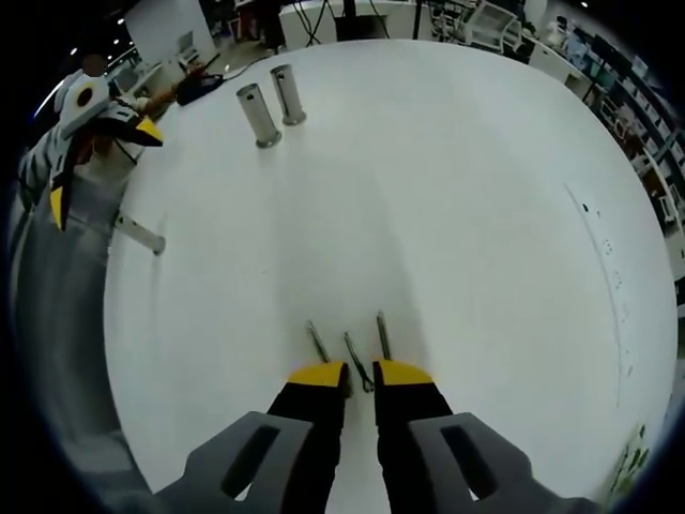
> Tell me if the spot at pixel 171,314 is farther away than the spot at pixel 487,360.
Yep.
> In terms of distance to the camera, which is greater: the spot at pixel 239,424 or the thin silver cotter pin at 350,348? Reply in plain English.
The thin silver cotter pin at 350,348 is deeper.
> Which sits in front relative to the camera, the spot at pixel 444,134 or the spot at pixel 519,346? Reply in plain English.
Pretty sure it's the spot at pixel 519,346.
